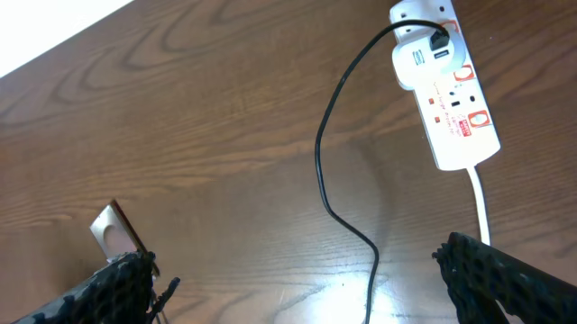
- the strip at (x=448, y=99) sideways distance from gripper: right 18 centimeters
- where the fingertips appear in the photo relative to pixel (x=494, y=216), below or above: below
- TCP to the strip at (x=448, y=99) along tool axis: 26 centimeters
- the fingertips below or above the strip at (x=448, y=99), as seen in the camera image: below
